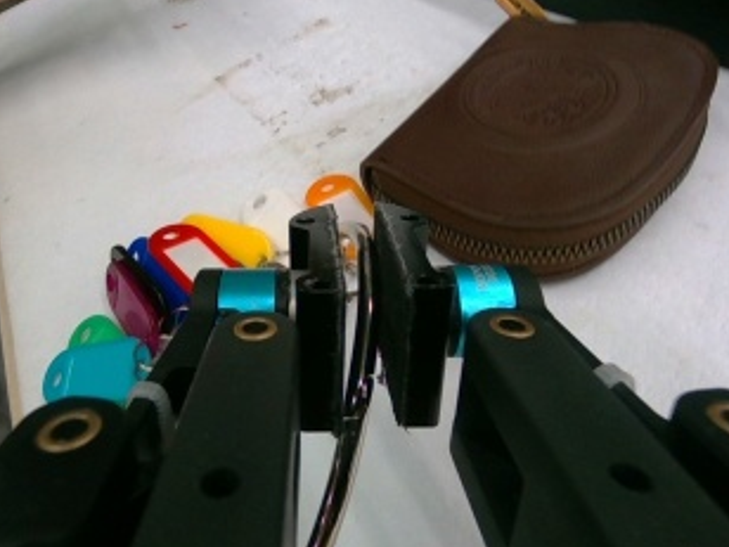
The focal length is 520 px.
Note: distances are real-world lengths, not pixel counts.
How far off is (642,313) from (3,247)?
267 millimetres

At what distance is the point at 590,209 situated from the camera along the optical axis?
145 millimetres

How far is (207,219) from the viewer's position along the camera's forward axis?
196 millimetres

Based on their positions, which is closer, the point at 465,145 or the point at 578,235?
the point at 578,235

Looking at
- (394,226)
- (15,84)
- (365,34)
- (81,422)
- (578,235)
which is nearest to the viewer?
(81,422)

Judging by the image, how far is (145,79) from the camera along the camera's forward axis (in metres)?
0.303

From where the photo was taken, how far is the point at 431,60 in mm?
252

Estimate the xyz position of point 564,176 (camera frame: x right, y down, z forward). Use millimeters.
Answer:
(57, -28, 153)

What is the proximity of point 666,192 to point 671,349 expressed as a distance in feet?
0.152

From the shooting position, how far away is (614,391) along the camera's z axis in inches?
2.79

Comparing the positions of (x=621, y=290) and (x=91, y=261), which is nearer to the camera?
(x=621, y=290)

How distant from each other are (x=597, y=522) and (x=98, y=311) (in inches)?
7.63

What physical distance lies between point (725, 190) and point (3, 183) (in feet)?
1.082

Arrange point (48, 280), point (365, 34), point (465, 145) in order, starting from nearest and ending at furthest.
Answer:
point (465, 145)
point (48, 280)
point (365, 34)

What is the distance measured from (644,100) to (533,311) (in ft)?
0.378

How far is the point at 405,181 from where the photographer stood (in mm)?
167

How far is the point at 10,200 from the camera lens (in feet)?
0.841

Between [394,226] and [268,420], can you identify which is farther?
[394,226]

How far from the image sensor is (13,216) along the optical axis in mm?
246

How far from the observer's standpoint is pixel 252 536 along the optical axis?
0.143 ft

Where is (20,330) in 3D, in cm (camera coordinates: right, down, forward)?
(-14.1, 2.3, 19.7)

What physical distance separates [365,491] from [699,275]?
11.4 cm

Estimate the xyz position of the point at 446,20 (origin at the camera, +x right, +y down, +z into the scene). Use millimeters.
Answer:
(41, -131, 271)
